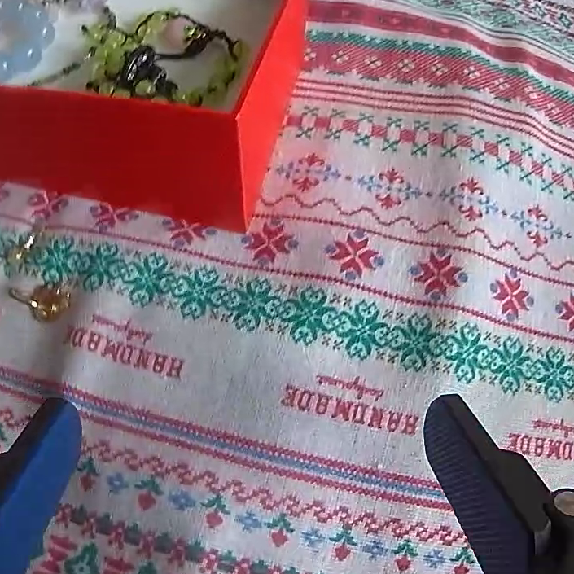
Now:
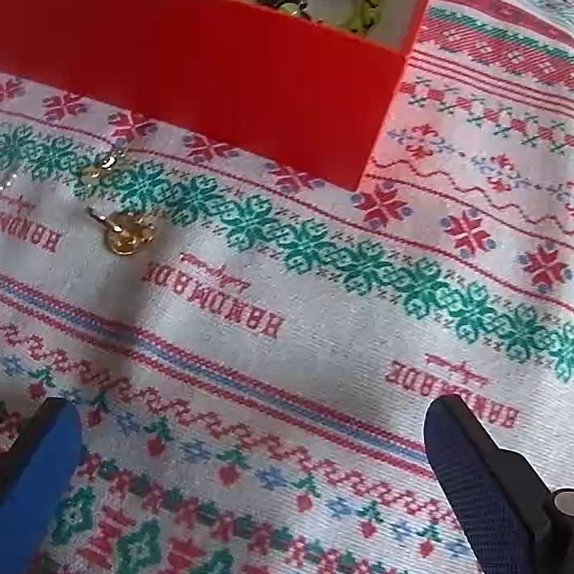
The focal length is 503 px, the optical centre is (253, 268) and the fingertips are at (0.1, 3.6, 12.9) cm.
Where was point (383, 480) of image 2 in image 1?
[291, 494]
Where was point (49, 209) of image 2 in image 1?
out of view
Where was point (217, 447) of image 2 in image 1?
[135, 478]
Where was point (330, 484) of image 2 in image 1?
[238, 502]
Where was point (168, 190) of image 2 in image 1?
[79, 261]
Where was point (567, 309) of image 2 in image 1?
[464, 312]
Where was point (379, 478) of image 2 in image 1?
[286, 492]
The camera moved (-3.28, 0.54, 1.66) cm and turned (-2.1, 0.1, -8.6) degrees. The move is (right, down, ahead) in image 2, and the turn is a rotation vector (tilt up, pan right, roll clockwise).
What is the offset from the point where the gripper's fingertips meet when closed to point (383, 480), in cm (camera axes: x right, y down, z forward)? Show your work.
Same point in image 1: (291, 494)
Lens distortion: too large to triangulate
Depth ≈ 11.6 cm
Right of the camera ≈ 3.3 cm
Down from the camera ≈ 5.4 cm
From the fingertips = (right, down, depth) - fingertips = (3.3, 5.4, 11.6) - (0.1, 3.6, 12.9) = (3.2, 1.8, -1.3) cm
Between the fingers? maybe
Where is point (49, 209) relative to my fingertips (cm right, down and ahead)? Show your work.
Same point in image 1: out of view, so can't triangulate
Depth ≈ 14.5 cm
Right of the camera ≈ -6.3 cm
Down from the camera ≈ -1.8 cm
From the fingertips = (right, down, depth) - fingertips = (-6.3, -1.8, 14.5) - (0.1, 3.6, 12.9) = (-6.4, -5.4, 1.6) cm
Between the fingers? no
